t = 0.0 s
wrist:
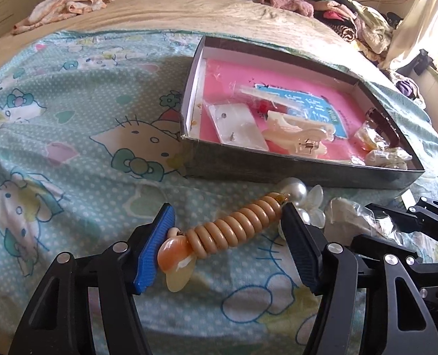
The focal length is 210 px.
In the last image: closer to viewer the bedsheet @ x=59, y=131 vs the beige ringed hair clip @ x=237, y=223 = The beige ringed hair clip
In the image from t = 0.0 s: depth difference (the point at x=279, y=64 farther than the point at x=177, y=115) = 3.5in
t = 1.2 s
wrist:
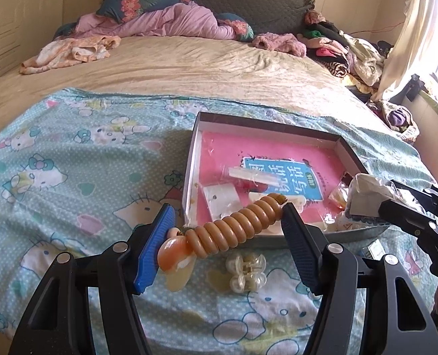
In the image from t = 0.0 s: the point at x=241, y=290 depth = 4.4in
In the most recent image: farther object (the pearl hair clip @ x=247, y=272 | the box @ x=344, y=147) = The box
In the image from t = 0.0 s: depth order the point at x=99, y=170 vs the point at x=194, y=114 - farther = The point at x=194, y=114
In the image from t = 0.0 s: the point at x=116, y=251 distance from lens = 2.9in
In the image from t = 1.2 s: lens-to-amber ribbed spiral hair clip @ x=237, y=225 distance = 4.1in
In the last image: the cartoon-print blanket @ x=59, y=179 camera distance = 9.2in
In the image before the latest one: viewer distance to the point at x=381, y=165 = 6.9in
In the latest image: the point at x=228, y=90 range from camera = 21.1in
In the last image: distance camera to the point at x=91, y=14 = 30.6in
